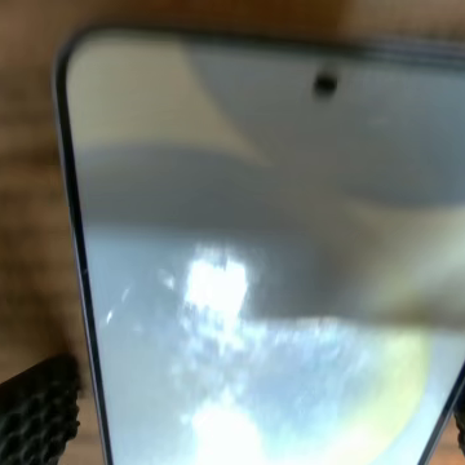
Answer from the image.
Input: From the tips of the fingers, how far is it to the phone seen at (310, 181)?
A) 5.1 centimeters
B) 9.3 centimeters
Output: A
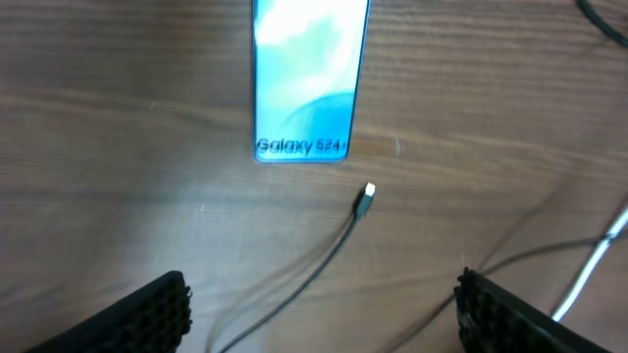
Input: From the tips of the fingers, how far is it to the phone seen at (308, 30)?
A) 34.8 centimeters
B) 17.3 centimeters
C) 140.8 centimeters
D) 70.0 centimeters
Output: B
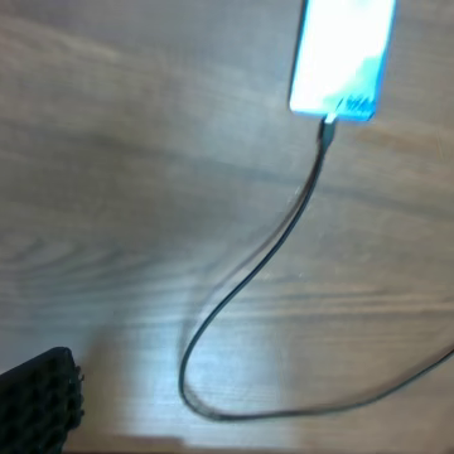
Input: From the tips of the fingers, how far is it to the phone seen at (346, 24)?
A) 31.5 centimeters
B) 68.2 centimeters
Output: A
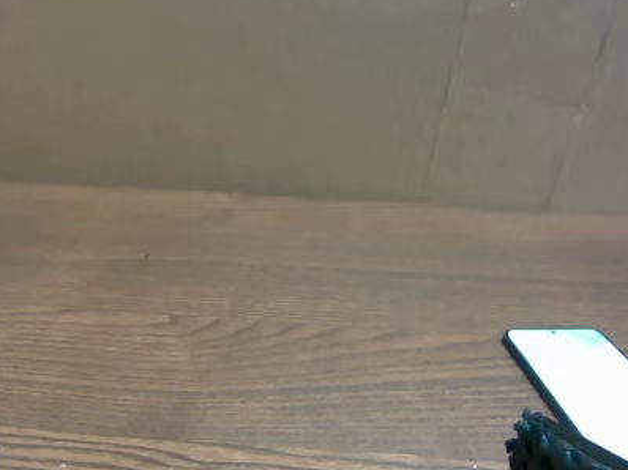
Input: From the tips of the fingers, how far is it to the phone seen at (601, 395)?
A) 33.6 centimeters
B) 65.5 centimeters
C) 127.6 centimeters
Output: A
